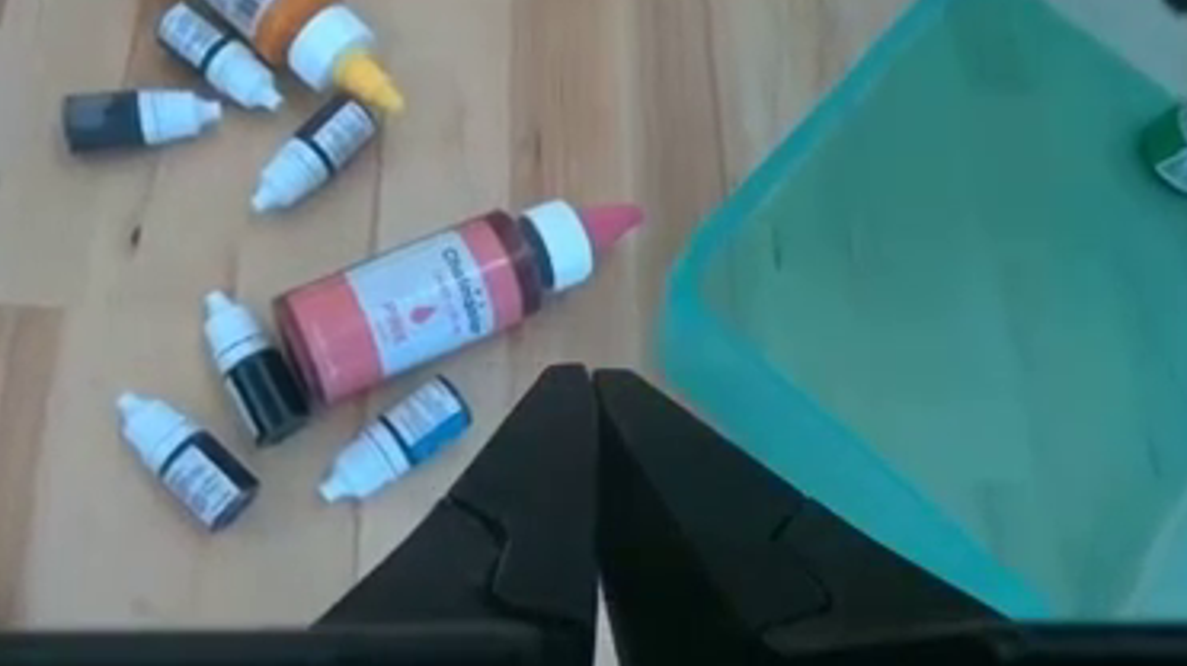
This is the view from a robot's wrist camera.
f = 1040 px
The pink bottle at (391, 315) is at a depth of 0.301 meters.
The estimated width of the pink bottle at (391, 315) is 0.035 meters.
The white cap at (555, 219) is at a depth of 0.325 meters.
